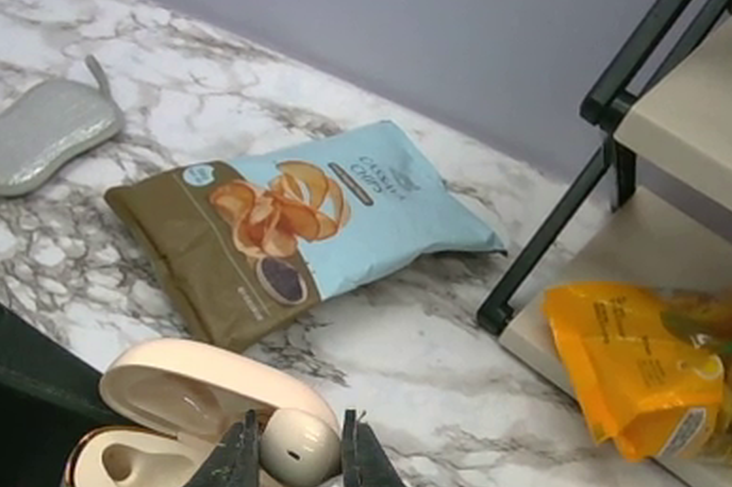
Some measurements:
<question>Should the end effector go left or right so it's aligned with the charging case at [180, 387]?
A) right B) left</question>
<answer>B)</answer>
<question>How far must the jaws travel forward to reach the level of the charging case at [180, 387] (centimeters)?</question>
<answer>1.0 cm</answer>
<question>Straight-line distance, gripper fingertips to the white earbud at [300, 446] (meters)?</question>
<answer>0.006 m</answer>
